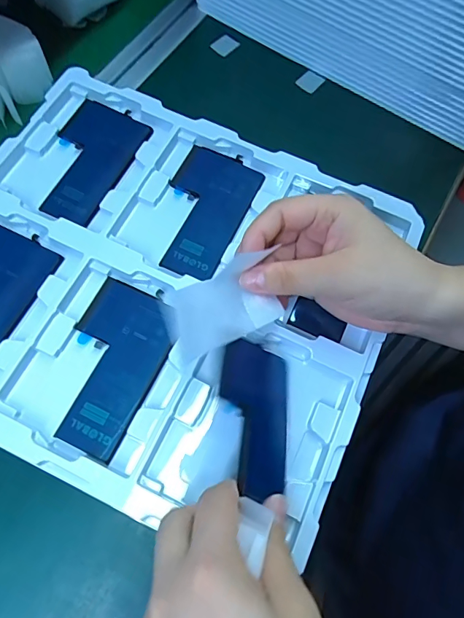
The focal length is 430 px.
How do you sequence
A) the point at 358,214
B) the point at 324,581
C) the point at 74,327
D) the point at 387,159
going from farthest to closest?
the point at 387,159 → the point at 324,581 → the point at 74,327 → the point at 358,214

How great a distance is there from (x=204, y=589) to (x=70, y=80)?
381mm

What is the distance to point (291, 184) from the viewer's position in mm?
343

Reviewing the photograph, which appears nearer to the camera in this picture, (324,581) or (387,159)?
(324,581)

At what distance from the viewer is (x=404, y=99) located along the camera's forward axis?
392mm

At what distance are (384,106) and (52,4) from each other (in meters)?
0.341

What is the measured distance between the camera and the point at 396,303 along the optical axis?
246 millimetres

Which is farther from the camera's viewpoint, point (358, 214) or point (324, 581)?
point (324, 581)

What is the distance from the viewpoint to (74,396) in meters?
0.276

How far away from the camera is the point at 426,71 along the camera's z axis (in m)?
0.363

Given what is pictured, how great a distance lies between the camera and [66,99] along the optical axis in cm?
36.1

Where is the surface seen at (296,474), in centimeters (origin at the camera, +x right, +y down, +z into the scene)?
(4.0, 10.3, 26.6)

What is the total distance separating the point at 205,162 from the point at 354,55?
0.176 metres

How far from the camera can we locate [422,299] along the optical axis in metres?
0.246

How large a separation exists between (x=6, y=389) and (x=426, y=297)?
26.3 centimetres

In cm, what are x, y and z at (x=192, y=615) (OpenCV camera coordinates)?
(-1.5, 12.0, 16.8)

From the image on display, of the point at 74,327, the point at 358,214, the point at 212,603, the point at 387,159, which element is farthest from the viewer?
the point at 387,159

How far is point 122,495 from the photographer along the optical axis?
25.1cm

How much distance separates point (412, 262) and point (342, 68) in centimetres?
25.0

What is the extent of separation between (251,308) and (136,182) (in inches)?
5.80

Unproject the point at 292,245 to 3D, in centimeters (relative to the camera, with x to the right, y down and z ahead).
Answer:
(4.1, -4.2, 28.5)

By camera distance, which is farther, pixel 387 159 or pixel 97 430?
pixel 387 159

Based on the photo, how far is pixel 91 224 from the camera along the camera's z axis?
0.320 metres
